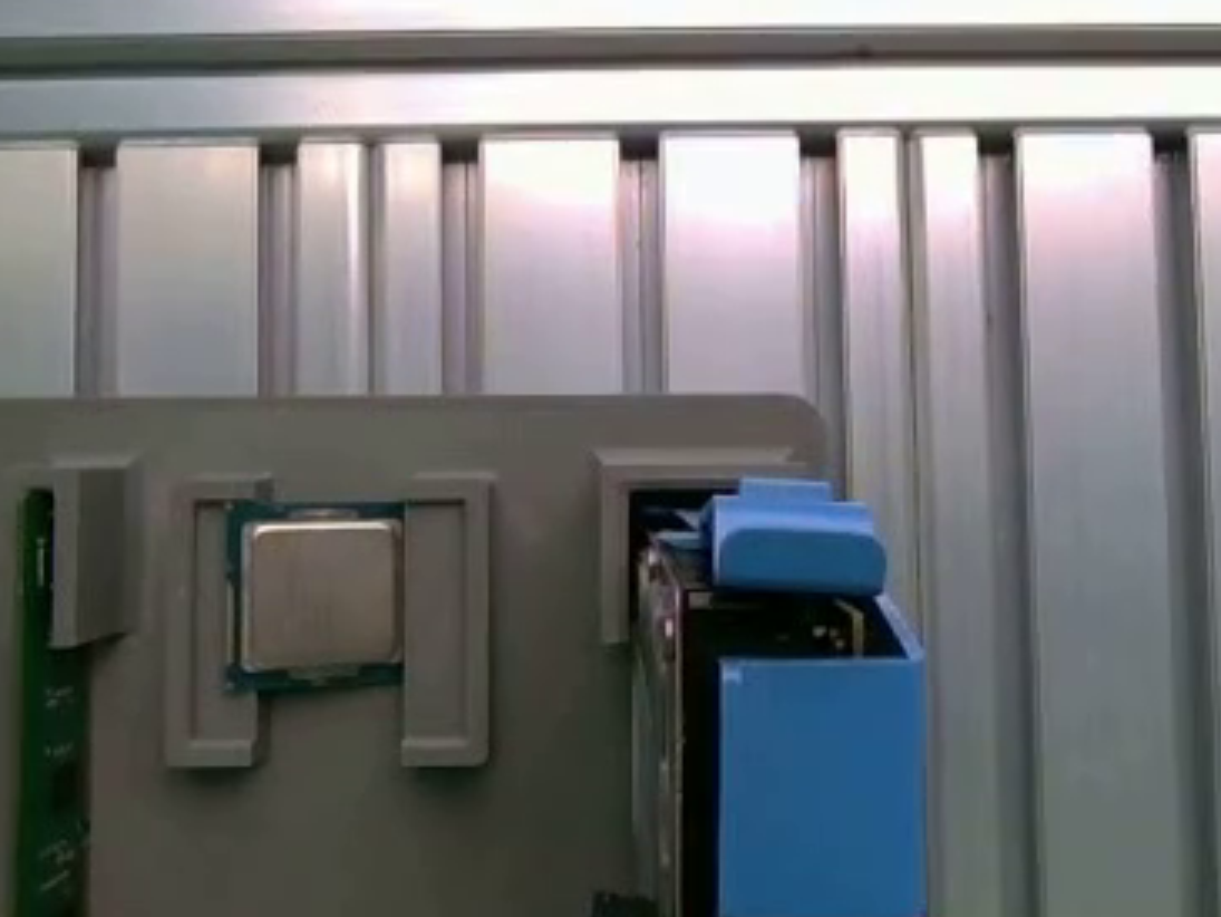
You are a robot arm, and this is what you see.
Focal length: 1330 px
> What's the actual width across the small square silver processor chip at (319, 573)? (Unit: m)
0.031 m
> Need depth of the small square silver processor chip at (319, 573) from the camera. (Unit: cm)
26.3 cm
